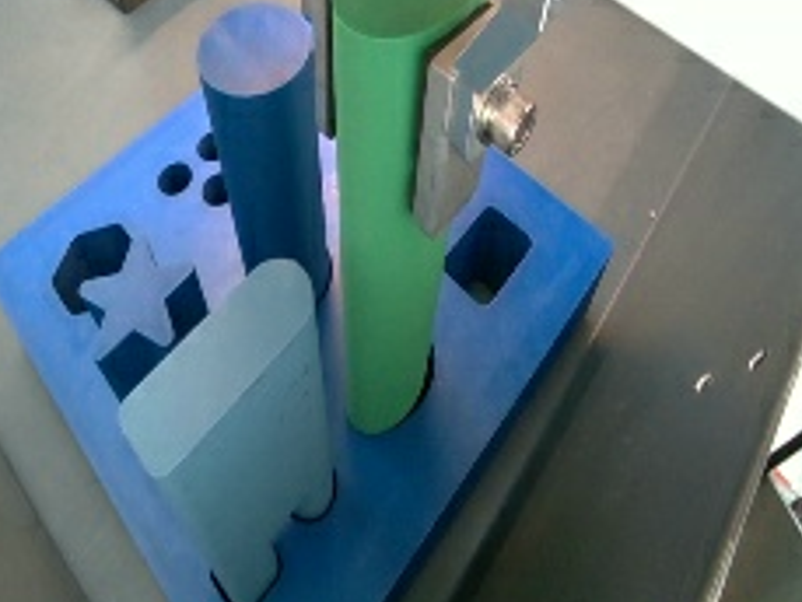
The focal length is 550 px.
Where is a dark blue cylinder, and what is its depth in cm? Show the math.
Position in the image: (257, 61)
Edges: (223, 155), (317, 147)
Span in the image = √((317 − 223)² + (155 − 147)²) = 94 px
Actual span ≈ 3.5 cm
Depth = focal length × actual span ÷ span in the image = 550 × 3.5 ÷ 94 = 20.5 cm
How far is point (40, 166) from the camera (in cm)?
38.0
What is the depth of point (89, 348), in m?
0.254
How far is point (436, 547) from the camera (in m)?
0.255
